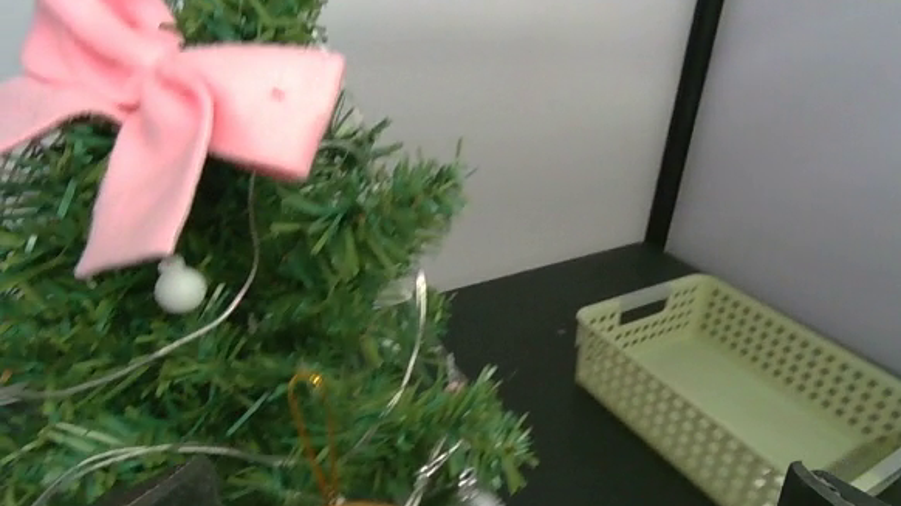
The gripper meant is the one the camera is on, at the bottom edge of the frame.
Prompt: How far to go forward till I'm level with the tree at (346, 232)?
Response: It's 0.115m.

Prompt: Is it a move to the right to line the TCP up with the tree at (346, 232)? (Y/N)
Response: N

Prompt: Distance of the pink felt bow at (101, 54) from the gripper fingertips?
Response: Around 0.174m to the pink felt bow at (101, 54).

